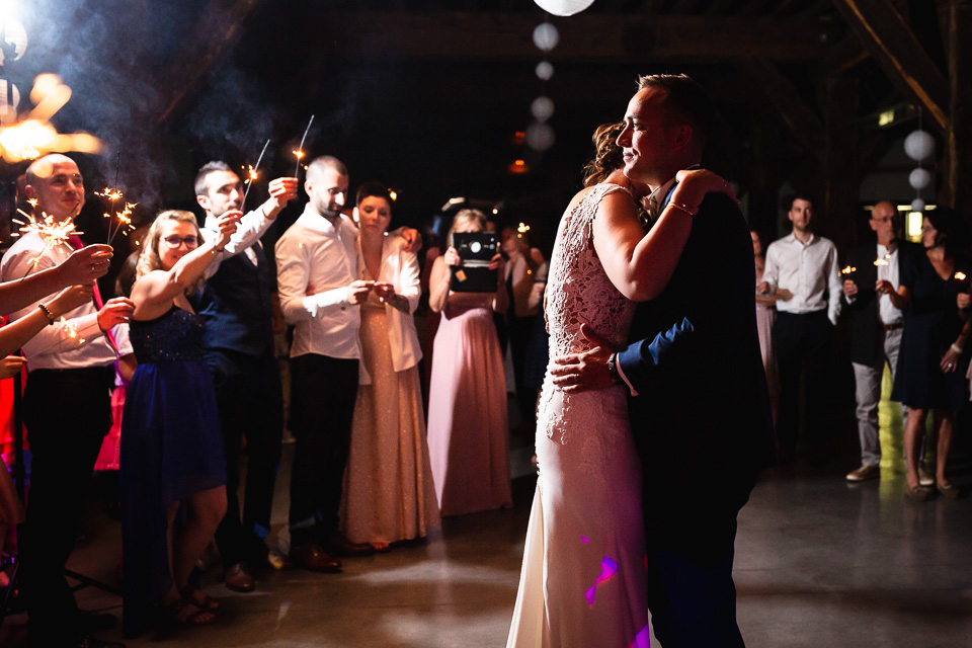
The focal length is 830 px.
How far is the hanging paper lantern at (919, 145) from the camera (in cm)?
615.2
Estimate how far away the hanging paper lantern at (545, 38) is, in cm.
709.4
